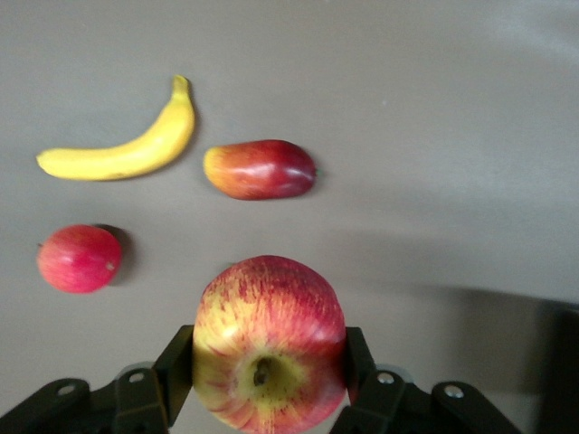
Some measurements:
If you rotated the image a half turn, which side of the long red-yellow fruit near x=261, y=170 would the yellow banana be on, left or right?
Right.
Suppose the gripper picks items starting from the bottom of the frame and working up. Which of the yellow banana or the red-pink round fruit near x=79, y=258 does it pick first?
The red-pink round fruit.
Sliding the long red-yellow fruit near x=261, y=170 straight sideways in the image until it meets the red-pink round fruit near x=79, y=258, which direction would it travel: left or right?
Left.
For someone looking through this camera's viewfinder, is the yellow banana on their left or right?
Left.
